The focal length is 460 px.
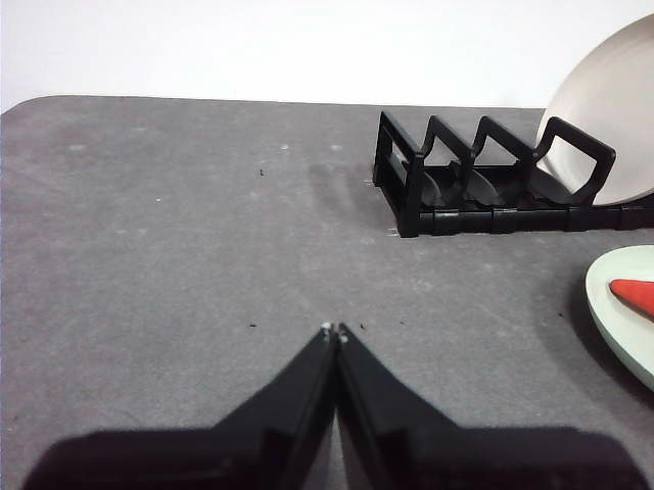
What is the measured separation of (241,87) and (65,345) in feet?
1.794

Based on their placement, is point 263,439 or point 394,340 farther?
point 394,340

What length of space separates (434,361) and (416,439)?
0.245m

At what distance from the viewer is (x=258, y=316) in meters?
0.313

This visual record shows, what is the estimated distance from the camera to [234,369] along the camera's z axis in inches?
10.84

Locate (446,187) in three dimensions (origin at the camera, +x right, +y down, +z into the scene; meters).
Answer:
(0.118, -0.062, 0.492)

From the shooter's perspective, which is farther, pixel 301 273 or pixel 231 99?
pixel 231 99

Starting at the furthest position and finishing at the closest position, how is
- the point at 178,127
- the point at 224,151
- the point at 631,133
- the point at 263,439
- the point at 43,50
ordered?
the point at 43,50, the point at 178,127, the point at 224,151, the point at 631,133, the point at 263,439

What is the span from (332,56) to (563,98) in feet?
1.160

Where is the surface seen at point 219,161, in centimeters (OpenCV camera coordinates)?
(-13.2, -9.6, 52.9)

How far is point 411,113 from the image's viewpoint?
2.406 feet

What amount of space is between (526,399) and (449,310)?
8.1 cm

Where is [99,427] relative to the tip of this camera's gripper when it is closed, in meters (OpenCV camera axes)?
(-0.120, 0.066, 0.106)

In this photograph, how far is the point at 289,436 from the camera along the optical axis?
7.2cm

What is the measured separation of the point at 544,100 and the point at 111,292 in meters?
0.756

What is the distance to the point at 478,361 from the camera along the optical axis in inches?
11.47

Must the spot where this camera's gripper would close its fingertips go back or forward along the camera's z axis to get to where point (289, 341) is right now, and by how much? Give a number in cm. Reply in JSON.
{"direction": "forward", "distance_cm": 16.4}

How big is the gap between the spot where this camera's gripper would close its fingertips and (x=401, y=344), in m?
0.177

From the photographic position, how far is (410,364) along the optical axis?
28.6 cm

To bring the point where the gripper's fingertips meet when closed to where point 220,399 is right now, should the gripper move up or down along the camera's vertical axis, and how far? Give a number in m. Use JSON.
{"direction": "down", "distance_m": 0.058}

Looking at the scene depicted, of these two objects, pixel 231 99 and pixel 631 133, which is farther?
pixel 231 99

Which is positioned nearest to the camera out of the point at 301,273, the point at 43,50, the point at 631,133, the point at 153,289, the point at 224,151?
the point at 153,289

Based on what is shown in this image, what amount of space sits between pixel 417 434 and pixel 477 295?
1.011 ft

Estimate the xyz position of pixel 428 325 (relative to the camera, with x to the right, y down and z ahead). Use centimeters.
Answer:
(6.4, 5.4, 31.7)

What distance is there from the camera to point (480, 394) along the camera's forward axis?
0.270 metres

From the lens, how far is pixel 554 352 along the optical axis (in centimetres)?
30.2

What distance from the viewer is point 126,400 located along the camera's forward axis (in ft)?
0.829
